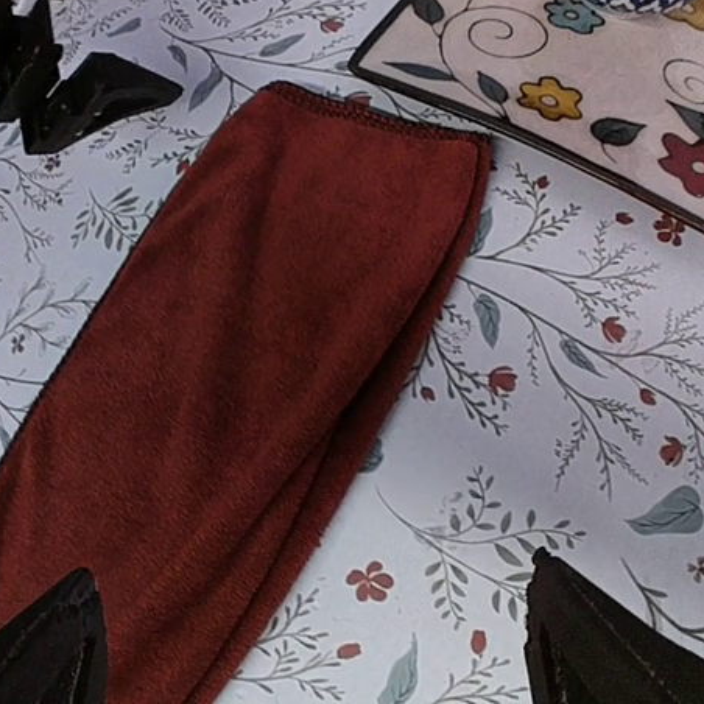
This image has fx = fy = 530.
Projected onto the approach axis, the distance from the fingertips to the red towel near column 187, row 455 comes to 99 millimeters.
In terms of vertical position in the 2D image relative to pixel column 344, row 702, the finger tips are further up.
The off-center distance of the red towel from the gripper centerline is 49 millimeters left.
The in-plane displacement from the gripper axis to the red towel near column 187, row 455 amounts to 49 millimeters left and 45 millimeters down.
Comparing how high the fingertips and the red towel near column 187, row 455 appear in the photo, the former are lower.
